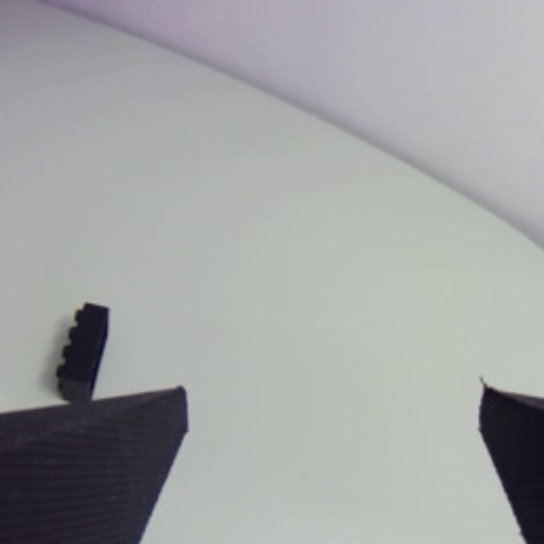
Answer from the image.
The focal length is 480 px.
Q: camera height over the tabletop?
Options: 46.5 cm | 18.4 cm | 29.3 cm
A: 29.3 cm
